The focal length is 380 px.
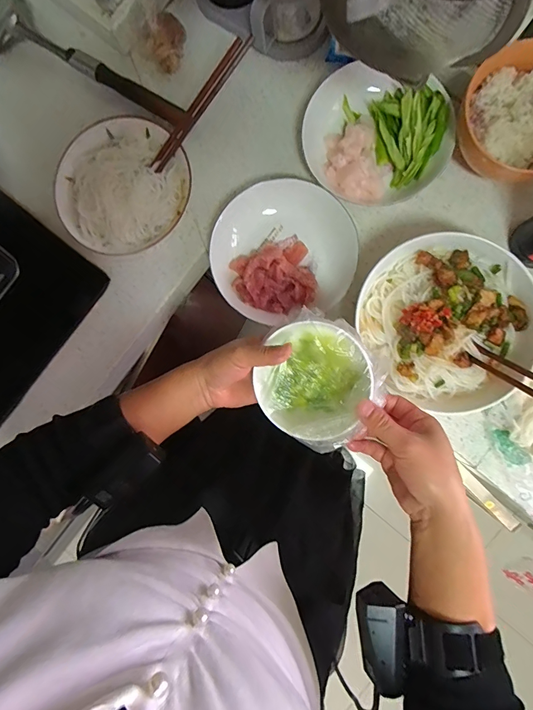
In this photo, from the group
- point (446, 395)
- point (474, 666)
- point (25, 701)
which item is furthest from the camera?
point (446, 395)

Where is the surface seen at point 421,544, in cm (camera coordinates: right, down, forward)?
(12.2, 14.9, 30.1)

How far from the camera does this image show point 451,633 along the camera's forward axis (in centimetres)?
27.5

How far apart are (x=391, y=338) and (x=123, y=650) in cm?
36.8

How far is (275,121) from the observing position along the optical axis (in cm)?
52.2

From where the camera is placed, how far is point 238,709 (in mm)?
186

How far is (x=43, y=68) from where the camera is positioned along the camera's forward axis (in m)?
0.64

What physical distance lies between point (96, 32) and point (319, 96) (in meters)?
0.36

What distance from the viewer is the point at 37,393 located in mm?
523

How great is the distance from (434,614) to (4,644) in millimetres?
278

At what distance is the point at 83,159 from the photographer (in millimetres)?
488

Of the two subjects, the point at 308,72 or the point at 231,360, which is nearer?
the point at 231,360

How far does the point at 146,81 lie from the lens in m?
0.57

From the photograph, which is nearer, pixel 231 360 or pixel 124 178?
pixel 231 360

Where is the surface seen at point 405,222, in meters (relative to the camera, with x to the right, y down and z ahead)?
(0.180, -0.172, 0.494)

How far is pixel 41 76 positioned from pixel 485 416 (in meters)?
0.88

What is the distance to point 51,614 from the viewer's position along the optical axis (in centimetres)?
19.2

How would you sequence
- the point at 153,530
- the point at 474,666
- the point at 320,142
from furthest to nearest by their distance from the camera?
the point at 320,142 → the point at 153,530 → the point at 474,666

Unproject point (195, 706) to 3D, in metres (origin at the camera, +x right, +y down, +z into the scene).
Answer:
(-0.034, 0.166, 0.180)

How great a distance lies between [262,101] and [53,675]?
2.013 ft

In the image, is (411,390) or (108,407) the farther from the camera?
(411,390)

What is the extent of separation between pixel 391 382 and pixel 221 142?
1.299ft

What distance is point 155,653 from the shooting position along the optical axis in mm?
195
